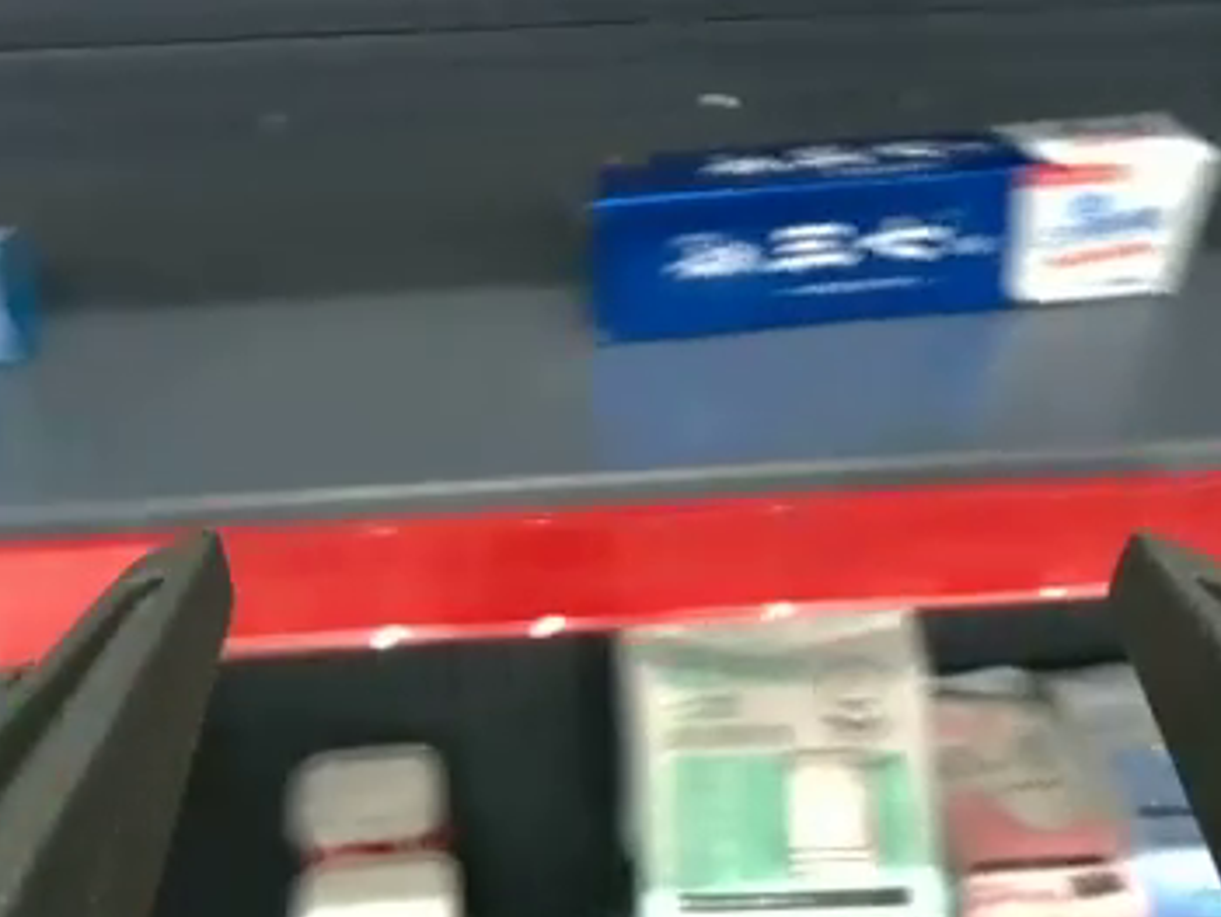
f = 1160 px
Prompt: The tall blue toothpaste box seen at column 821, row 231 — real length, in millimetres?
Response: Roughly 147 mm at its longest.

Prompt: Can I get the width of the tall blue toothpaste box seen at column 821, row 231, in millimetres?
Response: That'd be about 60 mm.

